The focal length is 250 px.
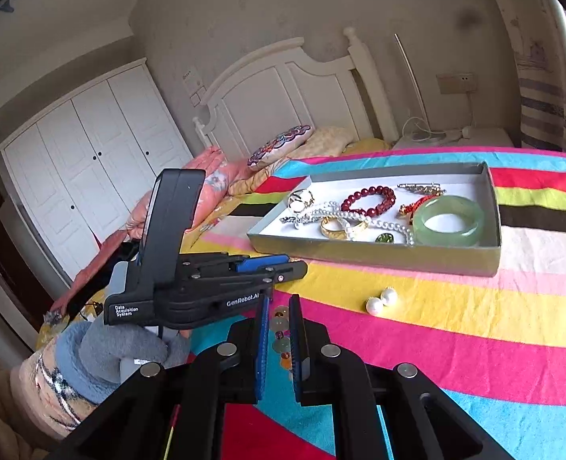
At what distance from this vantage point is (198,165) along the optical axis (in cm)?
124.3

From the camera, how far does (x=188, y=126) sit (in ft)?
6.602

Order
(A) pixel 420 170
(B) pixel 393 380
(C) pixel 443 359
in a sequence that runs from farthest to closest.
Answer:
(A) pixel 420 170, (C) pixel 443 359, (B) pixel 393 380

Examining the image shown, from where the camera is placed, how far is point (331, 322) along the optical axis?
0.186m

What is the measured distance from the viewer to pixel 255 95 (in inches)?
52.28

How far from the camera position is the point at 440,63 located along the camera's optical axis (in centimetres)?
66.8

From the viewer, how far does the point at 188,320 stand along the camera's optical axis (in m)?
0.134

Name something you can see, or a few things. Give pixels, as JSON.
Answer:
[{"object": "grey-blue glove", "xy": [117, 350]}]

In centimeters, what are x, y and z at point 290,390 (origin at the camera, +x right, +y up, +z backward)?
(0.6, -11.3, -14.7)

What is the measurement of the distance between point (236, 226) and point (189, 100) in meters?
1.866

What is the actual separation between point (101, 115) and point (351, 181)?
2352 mm

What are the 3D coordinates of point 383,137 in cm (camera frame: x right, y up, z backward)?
(46.8, 43.2, -102.0)

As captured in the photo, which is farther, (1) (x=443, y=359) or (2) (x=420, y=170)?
(2) (x=420, y=170)

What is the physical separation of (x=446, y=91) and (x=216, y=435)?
1.162m

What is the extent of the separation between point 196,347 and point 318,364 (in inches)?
7.74

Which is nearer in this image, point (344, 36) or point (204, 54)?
point (344, 36)

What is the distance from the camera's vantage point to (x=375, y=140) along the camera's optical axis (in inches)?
39.95

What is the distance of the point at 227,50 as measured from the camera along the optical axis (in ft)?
4.104
